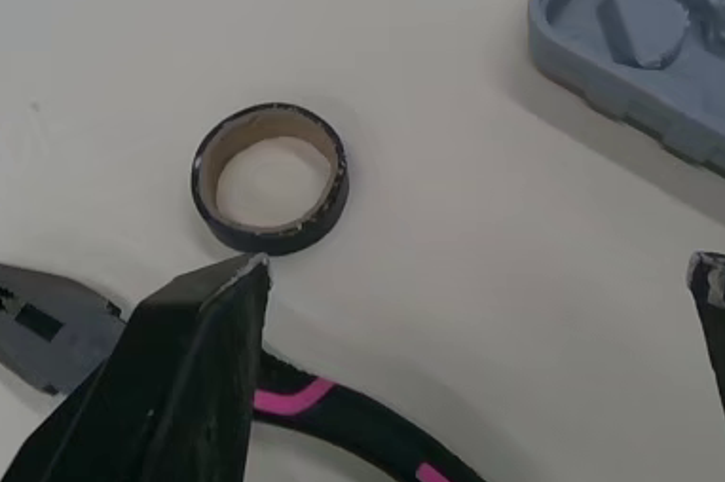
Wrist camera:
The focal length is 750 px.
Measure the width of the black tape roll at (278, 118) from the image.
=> 4.2 cm
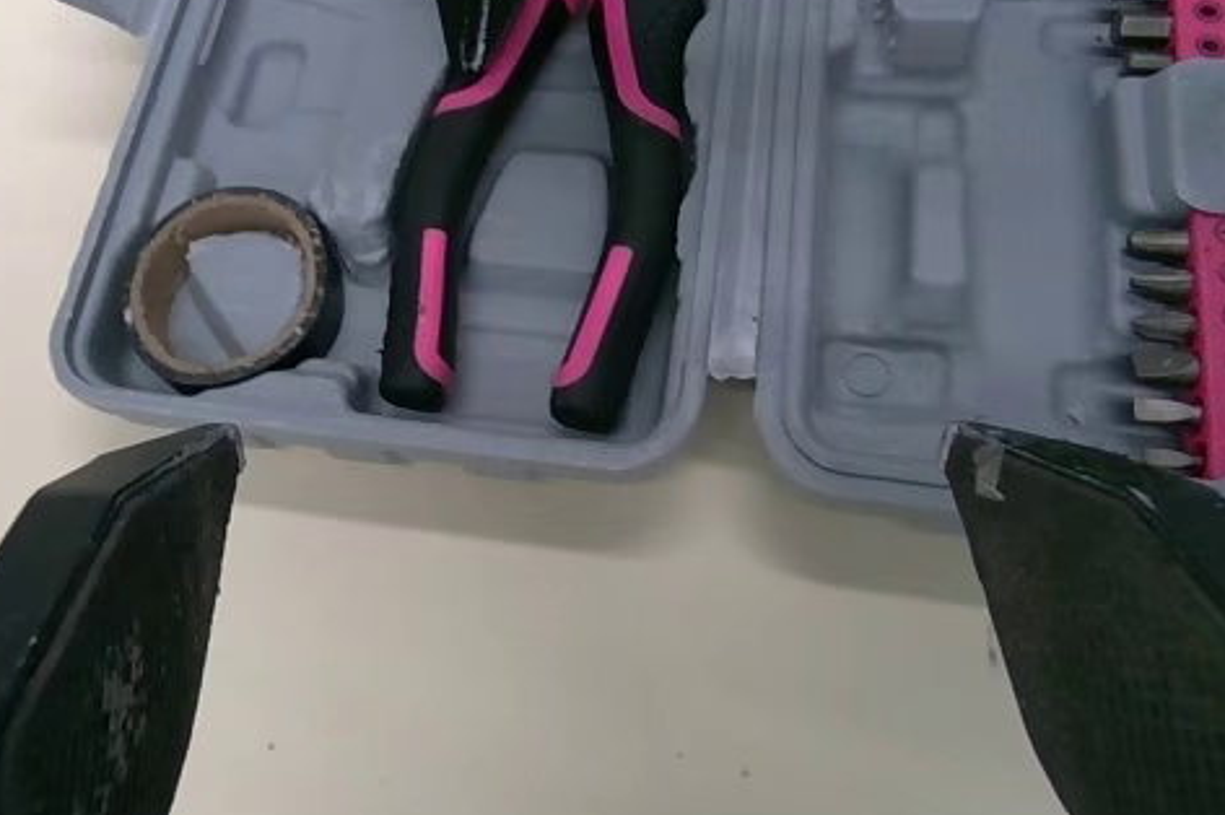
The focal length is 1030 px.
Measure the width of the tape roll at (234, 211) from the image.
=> 4.1 cm
